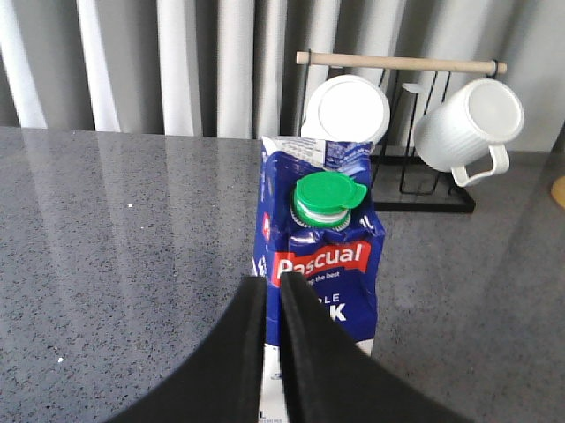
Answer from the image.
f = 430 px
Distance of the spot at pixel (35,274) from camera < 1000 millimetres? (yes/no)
yes
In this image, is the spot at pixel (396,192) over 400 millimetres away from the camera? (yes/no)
yes
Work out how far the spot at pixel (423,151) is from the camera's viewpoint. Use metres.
0.528 metres
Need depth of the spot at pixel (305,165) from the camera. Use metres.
0.233 metres
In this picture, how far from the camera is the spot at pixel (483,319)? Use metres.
0.403 metres
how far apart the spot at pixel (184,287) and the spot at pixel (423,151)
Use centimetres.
32.2 centimetres
